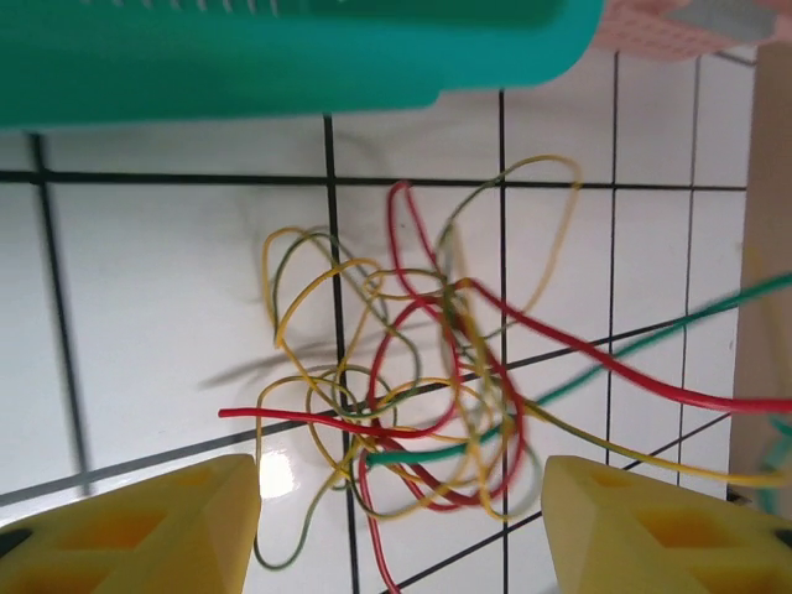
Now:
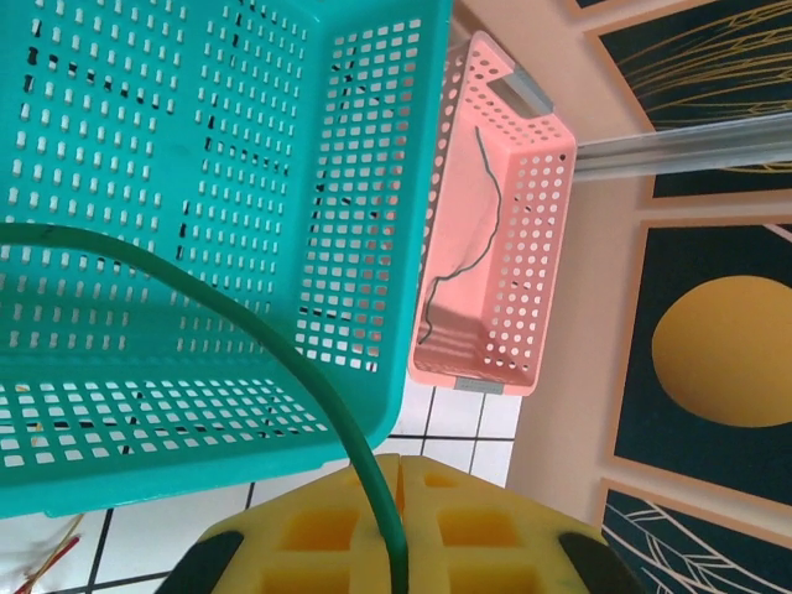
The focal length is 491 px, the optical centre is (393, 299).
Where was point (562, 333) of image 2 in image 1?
out of view
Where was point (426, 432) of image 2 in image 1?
[615, 177]
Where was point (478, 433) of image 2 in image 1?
[693, 179]
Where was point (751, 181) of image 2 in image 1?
out of view
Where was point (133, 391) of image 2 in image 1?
out of view
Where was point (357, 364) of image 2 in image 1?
out of view
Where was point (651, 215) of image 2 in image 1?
out of view
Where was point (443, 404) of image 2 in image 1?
[634, 128]
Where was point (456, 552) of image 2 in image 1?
on the gripper
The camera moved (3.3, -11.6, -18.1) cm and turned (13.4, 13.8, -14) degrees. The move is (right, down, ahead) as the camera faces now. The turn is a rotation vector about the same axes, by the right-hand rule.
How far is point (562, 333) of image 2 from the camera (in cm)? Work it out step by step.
In image 1: out of view, so can't triangulate
Estimated depth: about 70.7 cm
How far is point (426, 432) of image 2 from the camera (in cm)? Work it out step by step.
In image 1: (615, 177)
Lens distortion: small
Corrected for the turn = (615, 177) rotated by (-13.4, -13.8, 14) degrees = (489, 336)
Disparity in y = 336 - 432 = -96 px
Pixels from centre = 336 - 299 = 37 px
Depth = (focal length * move down - pixels from centre * move ahead) / disparity = (491 * (-11.6) - 37 * (-18.1)) / (-96) = (-5695.6 - (-669.7)) / (-96) = -5025.9 / (-96) = 52.4 cm
